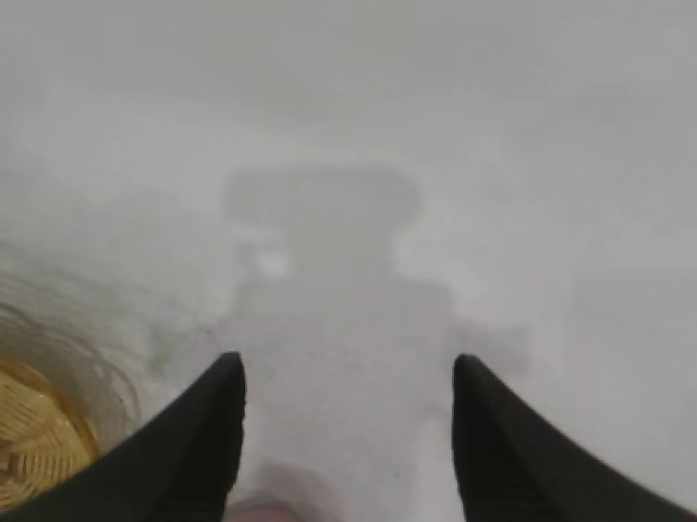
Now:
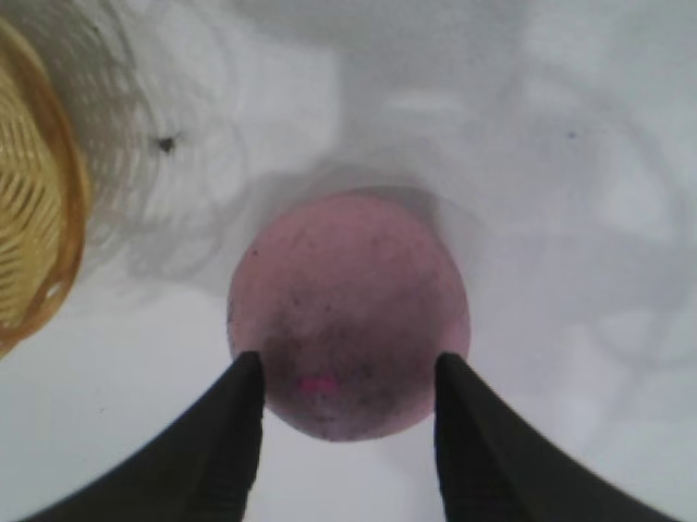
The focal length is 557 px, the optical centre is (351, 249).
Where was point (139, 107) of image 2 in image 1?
hidden
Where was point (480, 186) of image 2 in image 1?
[354, 507]
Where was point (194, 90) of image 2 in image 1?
hidden
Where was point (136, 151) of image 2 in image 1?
hidden
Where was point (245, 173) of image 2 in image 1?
hidden
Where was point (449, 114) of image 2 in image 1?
[335, 460]
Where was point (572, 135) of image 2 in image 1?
[407, 477]
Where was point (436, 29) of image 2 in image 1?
[328, 411]
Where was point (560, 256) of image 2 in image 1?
out of view
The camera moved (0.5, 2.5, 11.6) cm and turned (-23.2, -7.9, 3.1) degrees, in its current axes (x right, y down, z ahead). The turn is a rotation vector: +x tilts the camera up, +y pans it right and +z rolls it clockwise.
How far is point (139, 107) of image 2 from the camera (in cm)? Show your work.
Same point in image 1: hidden, so can't triangulate
Depth by eye ≈ 16.3 cm
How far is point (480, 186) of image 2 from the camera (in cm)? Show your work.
Same point in image 1: (354, 507)
Lens distortion: small
With the camera's turn undone = (354, 507) rotated by (23.2, 7.9, -3.1) degrees = (435, 264)
Parallax in y = 264 - 186 = 78 px
Pixels from centre = 264 - 249 = 15 px
Depth = (focal length · move down - pixels from centre · move ahead) / parallax = (557 · 2.5 - 15 · 11.6) / 78 = (1392.5 - 174) / 78 = 1218.5 / 78 = 15.6 cm
